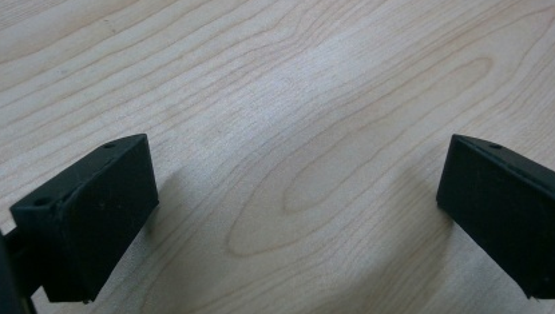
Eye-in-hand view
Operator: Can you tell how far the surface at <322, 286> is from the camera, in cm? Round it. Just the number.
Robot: 9
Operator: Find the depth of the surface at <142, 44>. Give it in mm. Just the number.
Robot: 117
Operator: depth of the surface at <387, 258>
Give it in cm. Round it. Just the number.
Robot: 9
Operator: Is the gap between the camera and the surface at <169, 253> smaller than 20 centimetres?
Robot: yep
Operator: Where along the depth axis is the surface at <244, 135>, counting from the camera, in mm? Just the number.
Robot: 103
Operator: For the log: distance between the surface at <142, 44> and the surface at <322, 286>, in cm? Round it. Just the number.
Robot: 11
